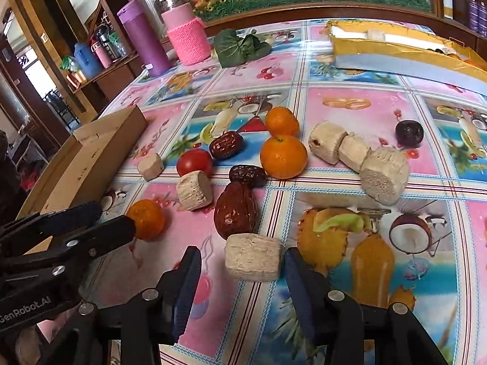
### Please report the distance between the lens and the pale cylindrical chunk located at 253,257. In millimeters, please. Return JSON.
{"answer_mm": 119}

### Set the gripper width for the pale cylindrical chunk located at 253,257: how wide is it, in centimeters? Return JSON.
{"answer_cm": 3.3}

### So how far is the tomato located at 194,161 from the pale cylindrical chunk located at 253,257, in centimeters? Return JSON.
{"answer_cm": 9.7}

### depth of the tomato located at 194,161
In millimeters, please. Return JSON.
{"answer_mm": 180}

